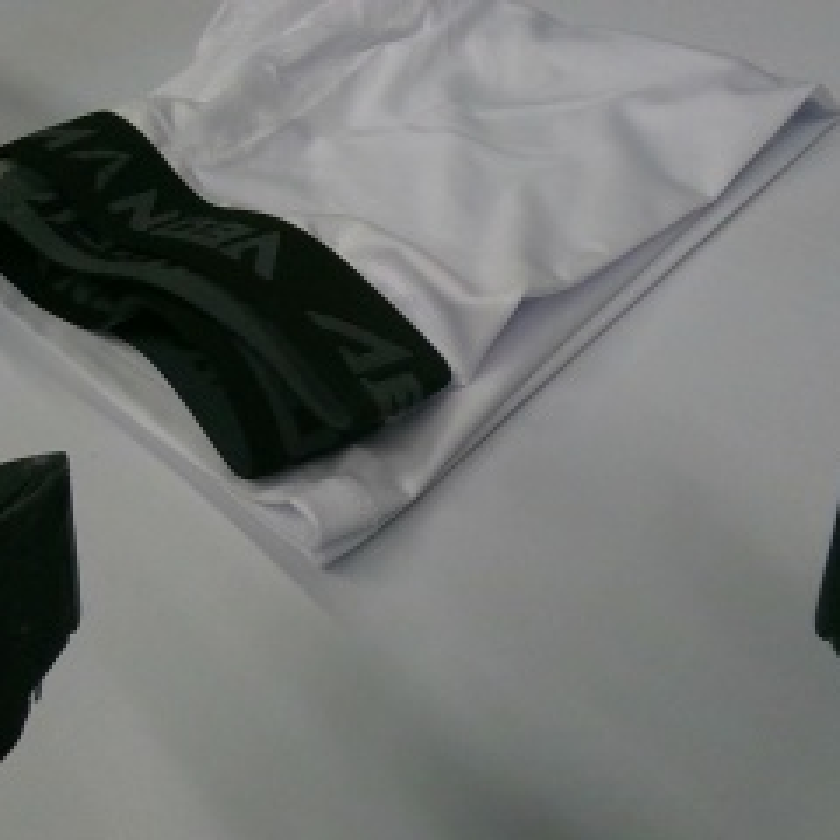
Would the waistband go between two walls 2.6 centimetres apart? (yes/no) no
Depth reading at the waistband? about 17.9 centimetres
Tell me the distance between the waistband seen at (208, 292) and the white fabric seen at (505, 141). about 12.8 centimetres
